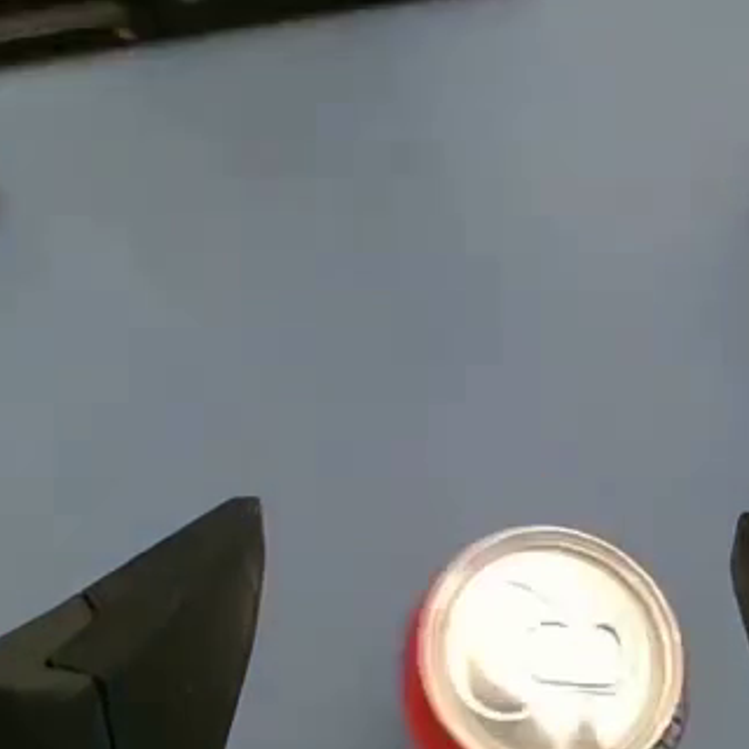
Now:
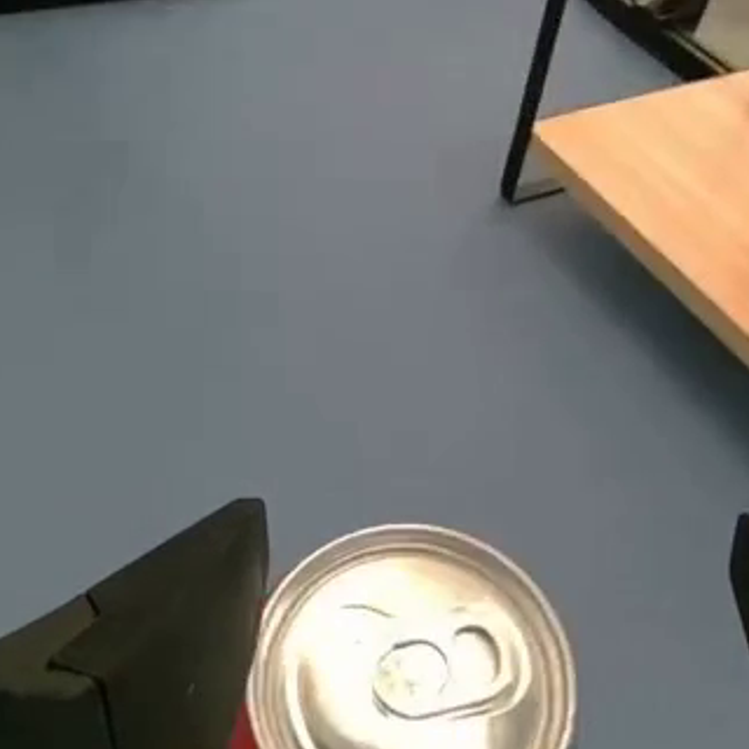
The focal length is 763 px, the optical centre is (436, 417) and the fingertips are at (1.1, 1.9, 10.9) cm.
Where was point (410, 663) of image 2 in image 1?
[549, 638]
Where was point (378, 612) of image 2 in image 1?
[532, 592]
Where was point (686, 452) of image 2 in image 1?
out of view
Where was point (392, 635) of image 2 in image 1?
[540, 613]
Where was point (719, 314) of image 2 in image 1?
out of view
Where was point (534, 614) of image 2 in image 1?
[659, 621]
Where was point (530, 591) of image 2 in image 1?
[654, 594]
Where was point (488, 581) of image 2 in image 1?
[625, 586]
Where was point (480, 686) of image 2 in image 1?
[602, 672]
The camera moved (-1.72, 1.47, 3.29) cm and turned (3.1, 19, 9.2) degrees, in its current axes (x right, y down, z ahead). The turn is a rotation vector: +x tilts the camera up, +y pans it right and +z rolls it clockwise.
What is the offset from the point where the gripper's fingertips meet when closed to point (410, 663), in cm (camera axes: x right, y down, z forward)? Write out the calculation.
In image 1: (549, 638)
Lens distortion: small
Without the rotation = (549, 638) rotated by (-3.1, -19, -9.2) degrees = (333, 682)
Disparity in x = 333 - 410 = -77 px
Pixels from centre = 333 - 436 = -103 px
Depth = (focal length × move right - pixels from centre × move ahead) / disparity = (763 × (-1.72) - (-103) × 3.29) / (-77) = (-1312.36 - (-338.87)) / (-77) = -973.49 / (-77) = 12.6 cm
Right of the camera = (x - centre x) × depth / focal length = (410 - 436) × 12.6 / 763 = -0.4 cm
Down from the camera = (y - centre y) × depth / focal length = (663 - 417) × 12.6 / 763 = 4.1 cm
Offset = (right, down, depth) - fingertips = (-0.4, 4.1, 12.6) - (1.1, 1.9, 10.9) = (-1.5, 2.2, 1.7) cm
Between the fingers? no
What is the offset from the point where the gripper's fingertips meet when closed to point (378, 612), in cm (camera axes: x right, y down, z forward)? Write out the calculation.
In image 1: (532, 592)
Lens distortion: small
Without the rotation = (532, 592) rotated by (-3.1, -19, -9.2) degrees = (308, 640)
Disparity in x = 308 - 378 = -70 px
Pixels from centre = 308 - 436 = -128 px
Depth = (focal length × move right - pixels from centre × move ahead) / disparity = (763 × (-1.72) - (-128) × 3.29) / (-70) = (-1312.36 - (-421.12)) / (-70) = -891.24 / (-70) = 12.7 cm
Right of the camera = (x - centre x) × depth / focal length = (378 - 436) × 12.7 / 763 = -1.0 cm
Down from the camera = (y - centre y) × depth / focal length = (612 - 417) × 12.7 / 763 = 3.2 cm
Offset = (right, down, depth) - fingertips = (-1.0, 3.2, 12.7) - (1.1, 1.9, 10.9) = (-2.1, 1.3, 1.8) cm
Between the fingers? no
